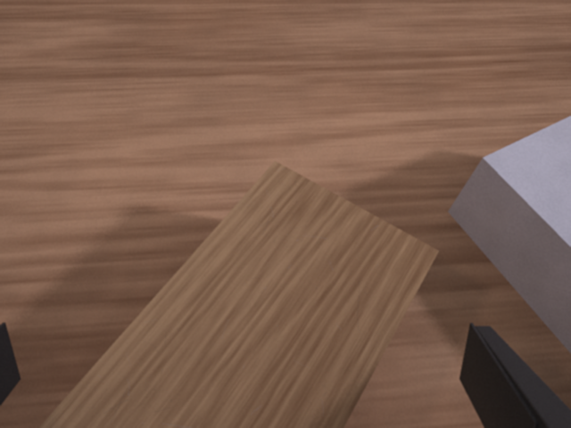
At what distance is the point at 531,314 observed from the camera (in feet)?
0.513

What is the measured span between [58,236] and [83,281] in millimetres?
22

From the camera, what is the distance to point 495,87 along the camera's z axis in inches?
8.59

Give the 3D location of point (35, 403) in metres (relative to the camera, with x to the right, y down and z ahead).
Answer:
(-0.076, 0.058, 0.135)

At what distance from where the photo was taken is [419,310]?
0.510 feet

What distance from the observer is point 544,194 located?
142mm

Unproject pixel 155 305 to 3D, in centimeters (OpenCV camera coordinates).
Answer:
(-3.2, 2.3, 11.1)

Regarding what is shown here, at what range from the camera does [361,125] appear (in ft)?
0.661

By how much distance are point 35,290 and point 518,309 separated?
0.169 m

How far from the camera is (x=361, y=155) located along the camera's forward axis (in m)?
0.192

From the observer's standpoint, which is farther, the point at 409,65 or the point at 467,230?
the point at 409,65

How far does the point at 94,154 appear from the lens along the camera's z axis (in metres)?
0.187

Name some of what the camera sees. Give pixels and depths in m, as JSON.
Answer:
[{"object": "block", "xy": [260, 320], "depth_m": 0.110}]

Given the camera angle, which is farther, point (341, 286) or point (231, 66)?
point (231, 66)

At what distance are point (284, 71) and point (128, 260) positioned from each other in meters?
0.118

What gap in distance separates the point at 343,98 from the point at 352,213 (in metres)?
0.099

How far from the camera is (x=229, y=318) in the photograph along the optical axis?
110mm

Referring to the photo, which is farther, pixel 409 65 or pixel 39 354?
pixel 409 65
